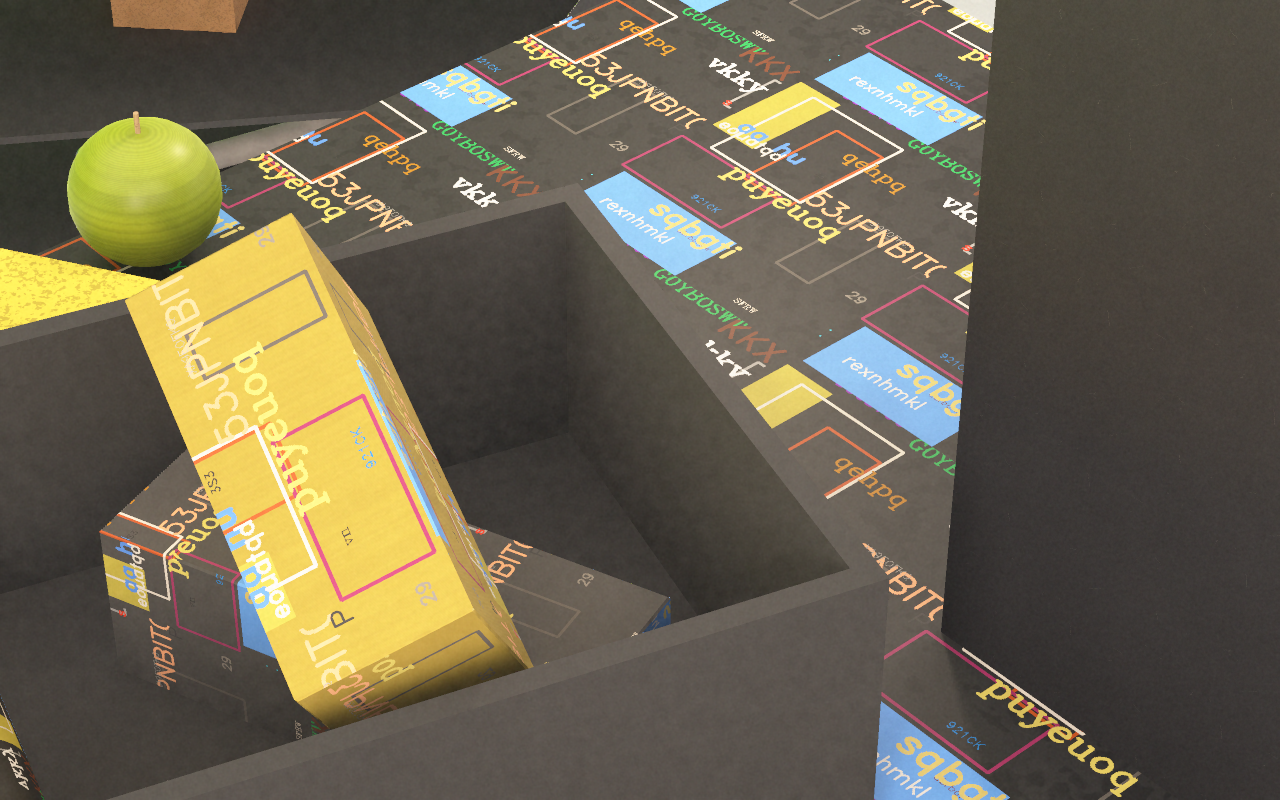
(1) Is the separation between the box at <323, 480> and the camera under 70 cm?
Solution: No.
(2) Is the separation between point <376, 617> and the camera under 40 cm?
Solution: No.
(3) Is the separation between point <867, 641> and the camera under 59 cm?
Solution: No.
